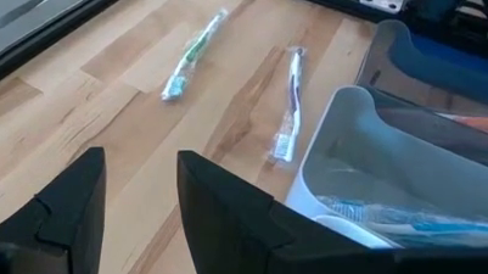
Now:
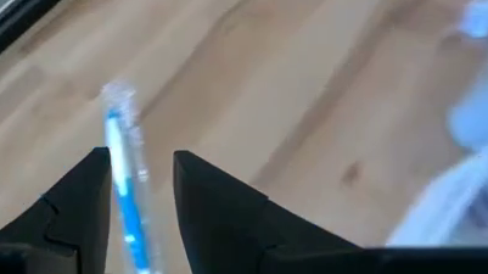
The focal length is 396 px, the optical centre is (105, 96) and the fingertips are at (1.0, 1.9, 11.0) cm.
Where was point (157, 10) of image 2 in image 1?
[21, 140]
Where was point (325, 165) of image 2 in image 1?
out of view
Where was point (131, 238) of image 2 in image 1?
out of view
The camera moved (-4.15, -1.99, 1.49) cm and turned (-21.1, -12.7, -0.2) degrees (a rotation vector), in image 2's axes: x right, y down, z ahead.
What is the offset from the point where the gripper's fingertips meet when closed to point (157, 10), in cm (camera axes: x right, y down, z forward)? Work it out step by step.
In image 1: (21, 140)
Lens distortion: small
Without the rotation = (21, 140) rotated by (21.1, 12.7, 0.2) degrees = (110, -8)
Parallax in x = 110 - 157 = -47 px
Pixels from centre = 110 - 105 = 5 px
Depth = (focal length * move right - pixels from centre * move ahead) / parallax = (396 * (-4.15) - 5 * 1.49) / (-47) = (-1643.4 - 7.45) / (-47) = -1650.85 / (-47) = 35.1 cm
Right of the camera = (x - centre x) * depth / focal length = (157 - 105) * 35.1 / 396 = 4.6 cm
Down from the camera = (y - centre y) * depth / focal length = (10 - 96) * 35.1 / 396 = -7.6 cm
From the fingertips = (right, down, depth) - fingertips = (4.6, -7.6, 35.1) - (1.0, 1.9, 11.0) = (3.6, -9.5, 24.1) cm
Between the fingers? no
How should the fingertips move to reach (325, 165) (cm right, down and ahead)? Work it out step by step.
In image 1: out of view, so can't triangulate
Depth: about 27.6 cm
Right of the camera: about 15.5 cm
Down from the camera: about 4.8 cm
From the fingertips = (right, down, depth) - fingertips = (15.5, 4.8, 27.6) - (1.0, 1.9, 11.0) = (14.5, 2.9, 16.6) cm
Between the fingers? no
